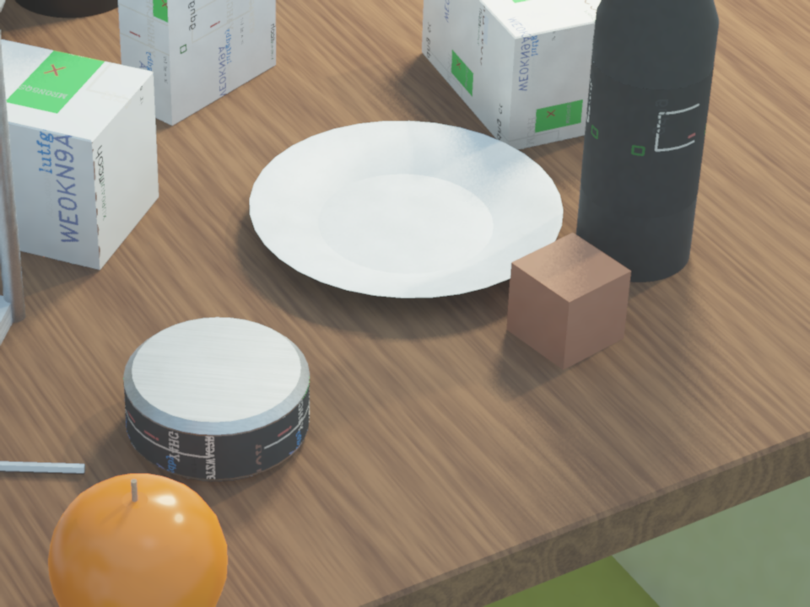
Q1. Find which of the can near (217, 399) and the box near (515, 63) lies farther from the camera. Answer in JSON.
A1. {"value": "box"}

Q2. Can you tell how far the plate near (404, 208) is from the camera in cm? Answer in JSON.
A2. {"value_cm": 120.4}

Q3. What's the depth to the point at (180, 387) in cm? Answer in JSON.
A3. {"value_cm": 102.9}

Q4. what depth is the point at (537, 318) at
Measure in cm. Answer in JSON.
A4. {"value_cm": 110.4}

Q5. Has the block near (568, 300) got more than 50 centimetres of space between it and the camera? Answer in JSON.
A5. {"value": true}

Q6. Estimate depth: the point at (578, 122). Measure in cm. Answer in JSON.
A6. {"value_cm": 126.6}

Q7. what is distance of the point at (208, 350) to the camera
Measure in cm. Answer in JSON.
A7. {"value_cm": 105.2}

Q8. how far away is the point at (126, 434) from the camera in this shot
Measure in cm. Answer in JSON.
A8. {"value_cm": 105.6}

